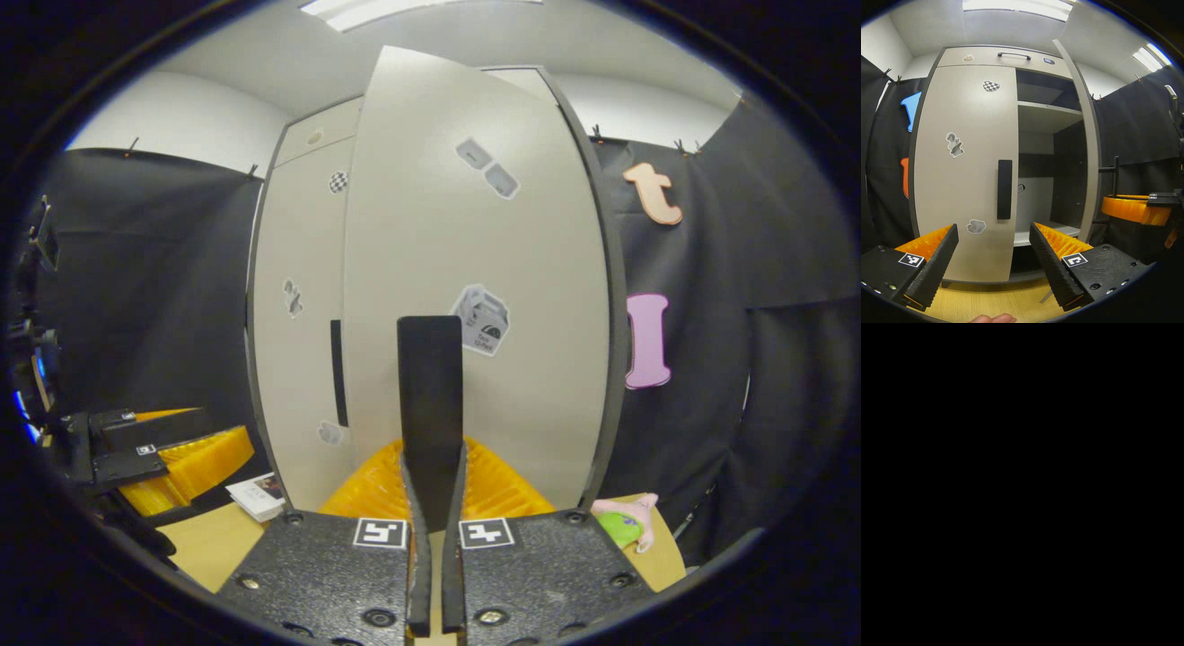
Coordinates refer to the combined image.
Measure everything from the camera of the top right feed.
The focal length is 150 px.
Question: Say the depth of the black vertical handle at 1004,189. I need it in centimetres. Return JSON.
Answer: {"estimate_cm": 28.2}

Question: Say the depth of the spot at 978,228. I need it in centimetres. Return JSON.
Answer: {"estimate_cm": 28.8}

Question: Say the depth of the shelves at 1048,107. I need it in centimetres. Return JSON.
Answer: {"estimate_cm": 37.5}

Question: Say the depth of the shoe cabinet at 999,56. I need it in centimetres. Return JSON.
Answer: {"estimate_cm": 34.4}

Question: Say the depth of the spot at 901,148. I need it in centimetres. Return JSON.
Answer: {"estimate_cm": 53.4}

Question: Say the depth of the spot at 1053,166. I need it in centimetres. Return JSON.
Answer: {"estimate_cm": 66.6}

